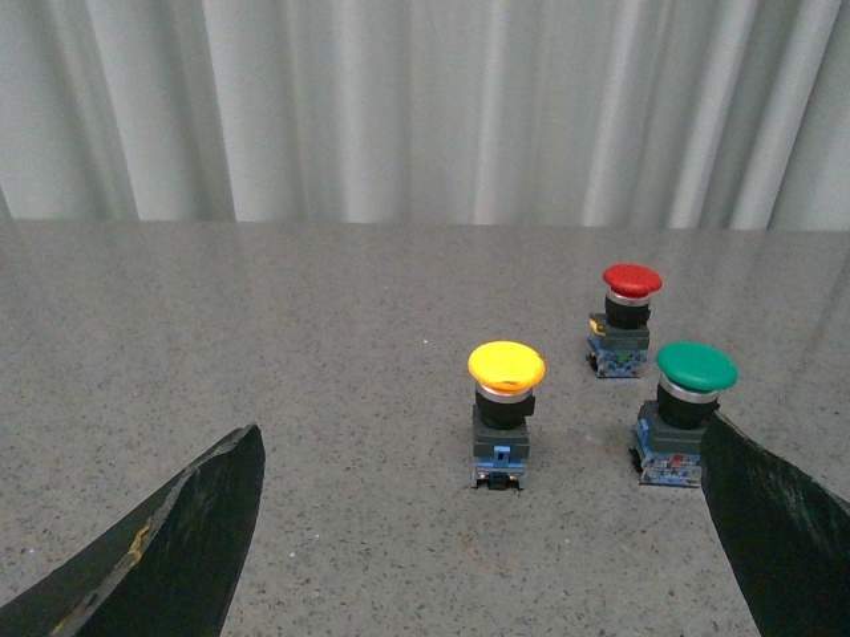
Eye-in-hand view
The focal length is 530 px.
[request] what's the side-to-side gap from the fingers to the green button at pixel (684, 416)
[millimeters]
[reply] Right 125 millimetres.
[request] What side-to-side motion aligns the claw with the yellow button at pixel (505, 416)? [millimeters]
[reply] Right 31 millimetres.
[request] Sideways move to line up with the red button at pixel (624, 320), please. [millimeters]
[reply] Right 128 millimetres.
[request] What's the forward offset of the red button at pixel (624, 320) from the fingertips along the tool axis? [millimeters]
[reply] 238 millimetres.
